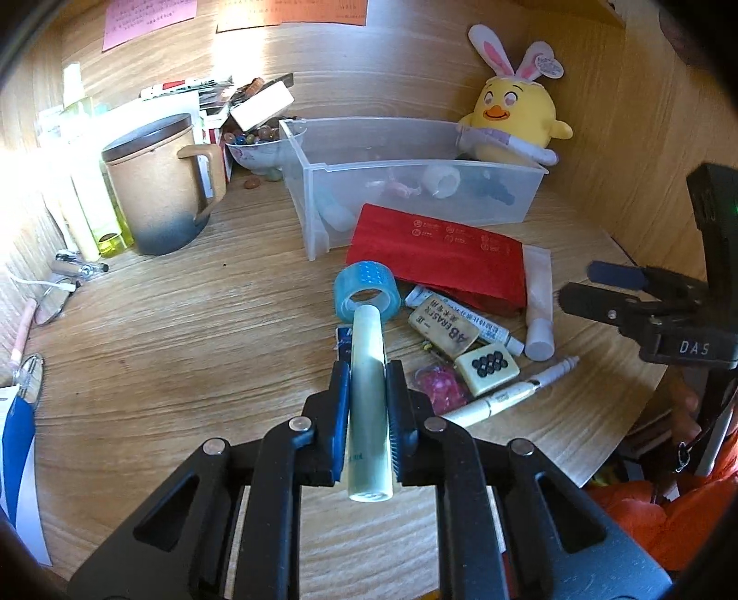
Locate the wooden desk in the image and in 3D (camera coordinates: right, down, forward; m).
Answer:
(175,333), at (-0.133, 0.024, 0.161)

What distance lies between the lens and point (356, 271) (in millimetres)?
159

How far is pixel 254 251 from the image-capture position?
0.727 feet

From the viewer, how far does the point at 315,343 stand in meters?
0.168

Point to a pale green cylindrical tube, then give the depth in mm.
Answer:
(367,401), 102 mm

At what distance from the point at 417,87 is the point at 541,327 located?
1.373 ft

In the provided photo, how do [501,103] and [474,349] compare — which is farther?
[501,103]

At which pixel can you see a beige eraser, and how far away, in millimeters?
(443, 327), 162 millimeters

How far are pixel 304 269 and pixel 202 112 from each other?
0.212 meters

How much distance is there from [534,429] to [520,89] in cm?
44.8

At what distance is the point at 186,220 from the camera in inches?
8.00

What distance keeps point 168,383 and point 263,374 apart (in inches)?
2.55

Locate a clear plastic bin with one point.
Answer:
(406, 184)

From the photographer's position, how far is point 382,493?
0.075 meters

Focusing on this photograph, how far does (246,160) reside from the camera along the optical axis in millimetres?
290

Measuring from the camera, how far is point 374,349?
0.414 feet

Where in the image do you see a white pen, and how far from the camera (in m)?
(507, 393), 0.139 m

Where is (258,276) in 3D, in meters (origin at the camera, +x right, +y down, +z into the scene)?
(-0.084, -0.017, 0.203)

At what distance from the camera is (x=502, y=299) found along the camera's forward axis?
0.566 ft

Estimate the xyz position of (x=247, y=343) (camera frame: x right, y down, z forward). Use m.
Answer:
(-0.075, 0.028, 0.163)

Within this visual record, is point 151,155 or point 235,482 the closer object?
point 235,482

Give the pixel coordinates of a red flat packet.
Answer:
(438, 254)

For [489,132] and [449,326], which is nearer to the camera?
[449,326]
